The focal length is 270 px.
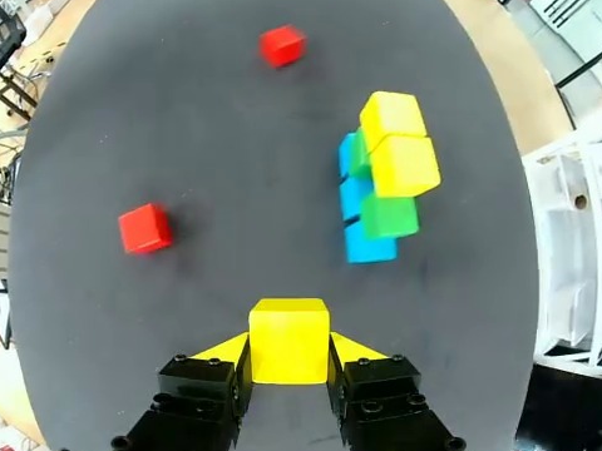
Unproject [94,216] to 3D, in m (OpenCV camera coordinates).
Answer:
(-0.192, -0.012, 0.193)

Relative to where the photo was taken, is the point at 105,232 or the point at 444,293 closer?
the point at 105,232

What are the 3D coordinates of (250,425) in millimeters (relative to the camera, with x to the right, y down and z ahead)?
(-44, 174, 181)

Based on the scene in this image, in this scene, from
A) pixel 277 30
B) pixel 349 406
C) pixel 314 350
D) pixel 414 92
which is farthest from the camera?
pixel 414 92

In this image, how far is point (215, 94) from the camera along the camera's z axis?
226mm

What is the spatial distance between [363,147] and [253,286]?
5.19 inches

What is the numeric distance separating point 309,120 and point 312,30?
0.461ft

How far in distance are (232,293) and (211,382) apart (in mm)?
137

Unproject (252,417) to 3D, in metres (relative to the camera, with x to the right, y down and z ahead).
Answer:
(-0.042, 0.166, 0.182)

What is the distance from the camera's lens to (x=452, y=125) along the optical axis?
0.257 metres

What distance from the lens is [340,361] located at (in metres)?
0.082

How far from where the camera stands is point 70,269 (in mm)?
181

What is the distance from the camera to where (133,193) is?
201 millimetres

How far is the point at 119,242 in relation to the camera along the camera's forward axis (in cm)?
19.3

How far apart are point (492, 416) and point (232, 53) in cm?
54.3

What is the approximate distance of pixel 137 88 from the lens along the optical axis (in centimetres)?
21.7

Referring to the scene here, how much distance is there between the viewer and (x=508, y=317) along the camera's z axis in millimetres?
230

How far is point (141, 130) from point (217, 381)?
239 mm

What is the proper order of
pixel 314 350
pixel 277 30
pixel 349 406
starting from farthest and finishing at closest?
pixel 277 30 > pixel 314 350 > pixel 349 406

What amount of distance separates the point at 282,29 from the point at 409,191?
0.209m

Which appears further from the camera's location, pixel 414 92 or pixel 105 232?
pixel 414 92

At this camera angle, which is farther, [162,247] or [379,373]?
[162,247]

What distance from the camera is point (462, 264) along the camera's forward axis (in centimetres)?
23.0
